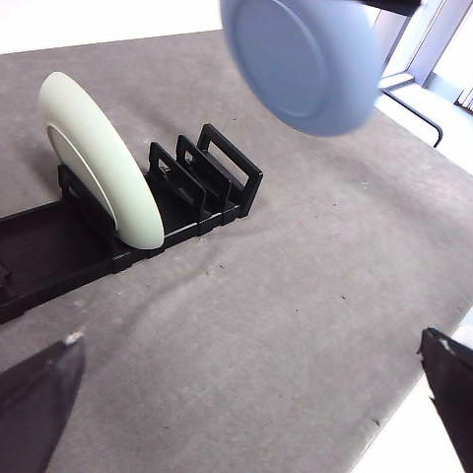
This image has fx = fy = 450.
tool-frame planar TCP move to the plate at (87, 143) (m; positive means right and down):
-0.143, -0.012
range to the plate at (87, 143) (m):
0.383
